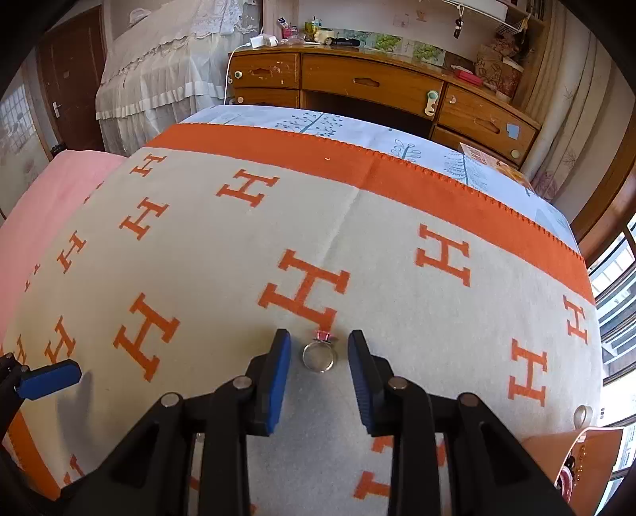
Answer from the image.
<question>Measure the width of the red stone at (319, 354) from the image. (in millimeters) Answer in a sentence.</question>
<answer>The width across the red stone at (319, 354) works out to 17 millimeters.</answer>
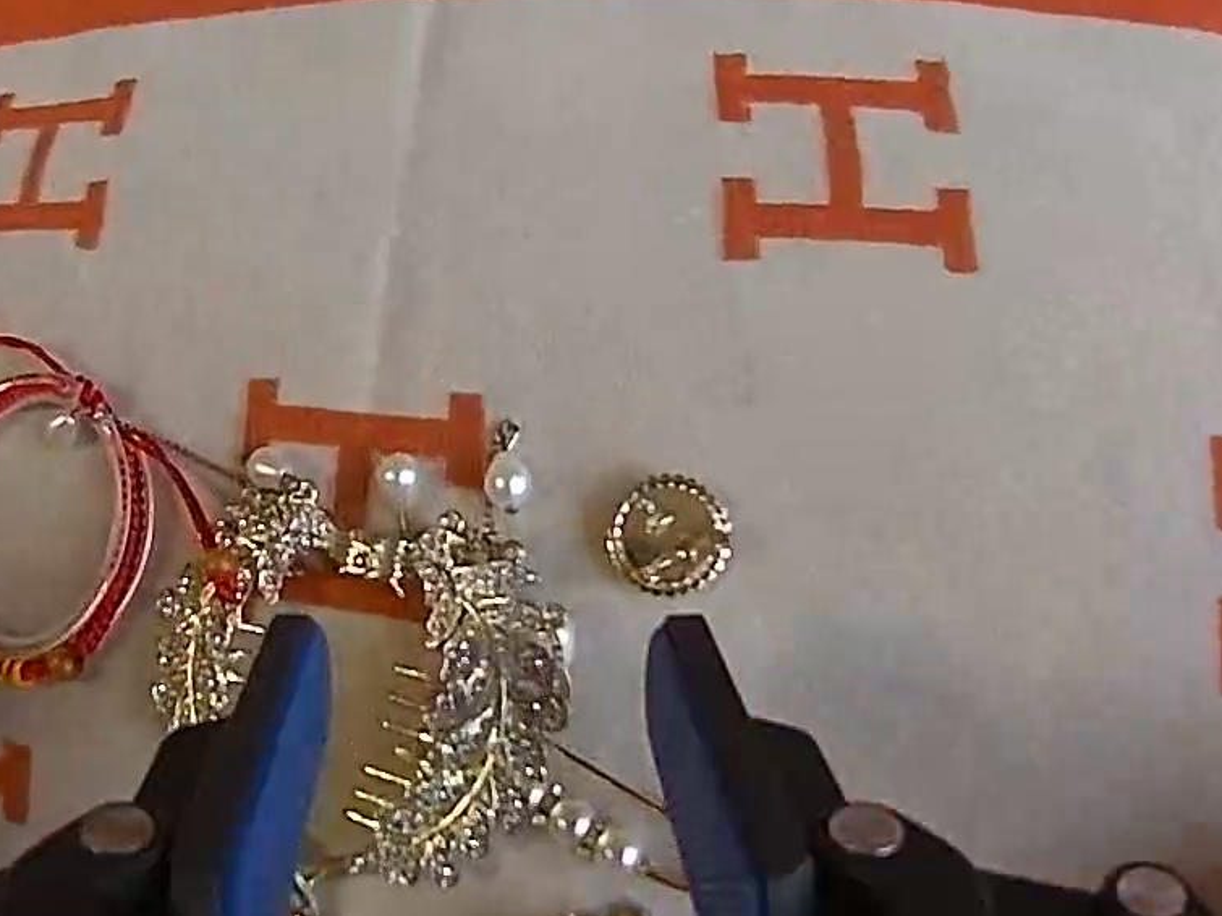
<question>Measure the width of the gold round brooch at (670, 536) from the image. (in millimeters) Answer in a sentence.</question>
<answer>The width across the gold round brooch at (670, 536) works out to 20 millimeters.</answer>
